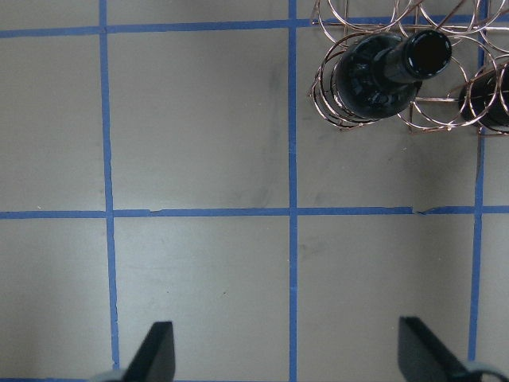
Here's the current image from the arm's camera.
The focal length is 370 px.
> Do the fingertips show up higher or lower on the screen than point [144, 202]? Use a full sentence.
In the picture, the fingertips appear lower than point [144, 202].
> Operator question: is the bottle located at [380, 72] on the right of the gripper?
yep
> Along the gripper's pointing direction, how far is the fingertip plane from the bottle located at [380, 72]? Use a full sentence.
The approach depth from the fingertips to the bottle located at [380, 72] is about 124 mm.
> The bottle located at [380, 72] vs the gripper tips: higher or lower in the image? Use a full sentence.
In the image, the bottle located at [380, 72] appears higher than the gripper tips.
